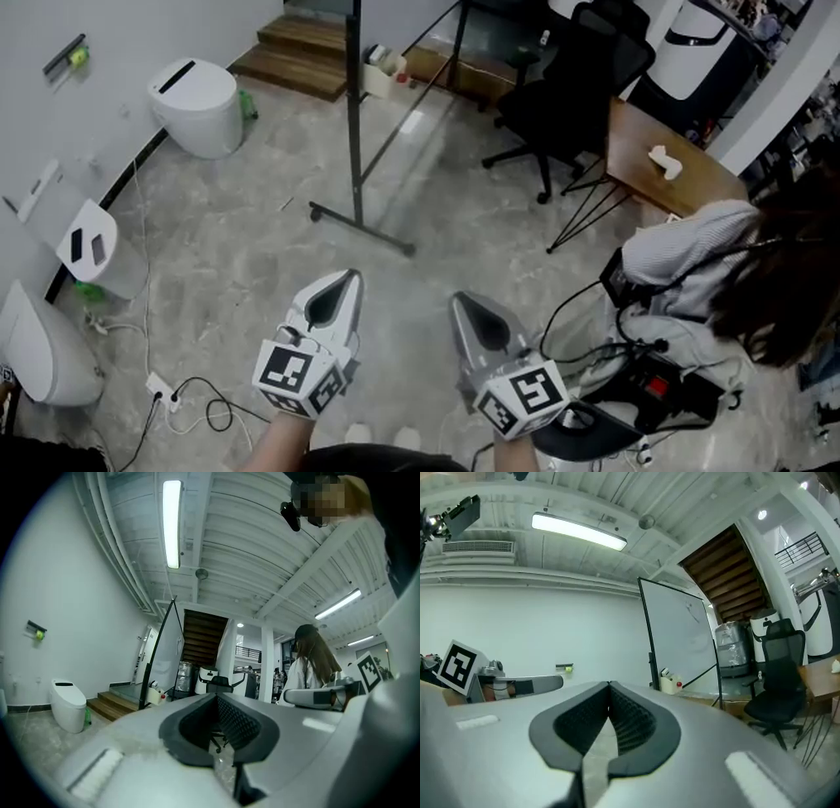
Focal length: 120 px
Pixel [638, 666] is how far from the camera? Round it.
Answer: The camera is 2.8 m from pixel [638, 666].
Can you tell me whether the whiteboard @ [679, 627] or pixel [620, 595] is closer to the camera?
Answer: The whiteboard @ [679, 627] is closest.
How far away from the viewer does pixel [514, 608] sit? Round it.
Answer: It's about 1.6 m away.
